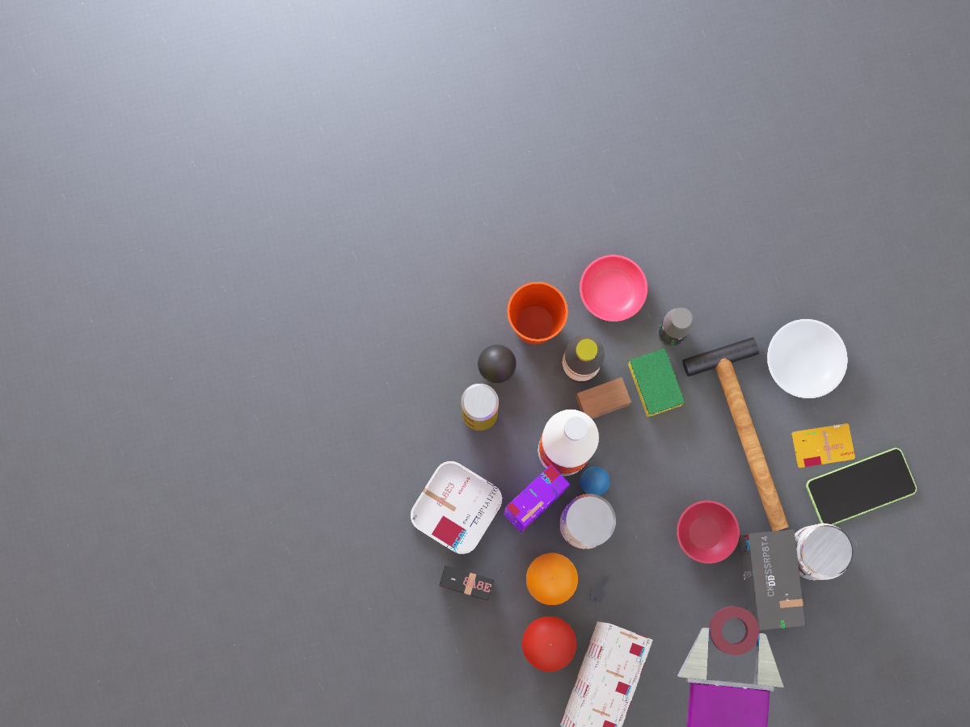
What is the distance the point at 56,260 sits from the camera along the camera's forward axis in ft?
7.72

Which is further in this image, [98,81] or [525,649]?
[98,81]

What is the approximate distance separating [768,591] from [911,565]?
0.24 metres

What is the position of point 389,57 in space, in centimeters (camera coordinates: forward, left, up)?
(240.3, 14.7, 47.0)

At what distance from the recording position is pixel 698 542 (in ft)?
7.51

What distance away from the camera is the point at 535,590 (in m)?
2.23

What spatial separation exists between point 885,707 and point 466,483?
2.249 ft

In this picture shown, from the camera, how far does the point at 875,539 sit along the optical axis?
2295 millimetres

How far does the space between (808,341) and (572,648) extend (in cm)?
57.8

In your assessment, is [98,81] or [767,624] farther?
[98,81]

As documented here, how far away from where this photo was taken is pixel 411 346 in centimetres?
233.6

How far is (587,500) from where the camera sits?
2.19 metres

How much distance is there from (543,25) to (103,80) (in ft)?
2.23

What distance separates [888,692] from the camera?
2.26 m

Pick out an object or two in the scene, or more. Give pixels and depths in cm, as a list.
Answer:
- box [536, 498]: 212.1 cm

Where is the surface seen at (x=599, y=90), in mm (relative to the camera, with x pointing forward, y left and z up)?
(2396, -175, 418)

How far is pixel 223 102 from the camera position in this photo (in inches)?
94.16
